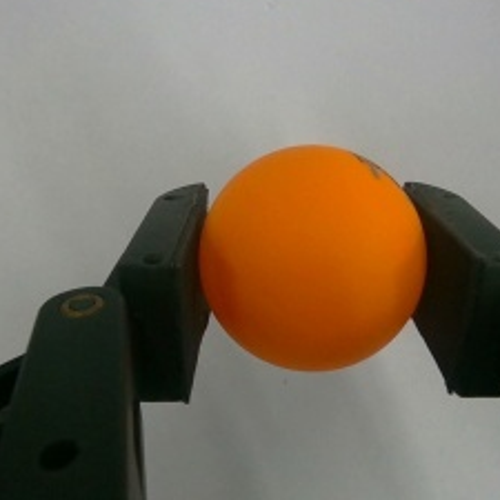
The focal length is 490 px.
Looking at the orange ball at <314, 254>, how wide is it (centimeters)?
From the image, the width of the orange ball at <314, 254> is estimated at 4.2 centimeters.

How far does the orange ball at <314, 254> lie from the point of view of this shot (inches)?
The orange ball at <314, 254> sits 3.3 inches from the camera.

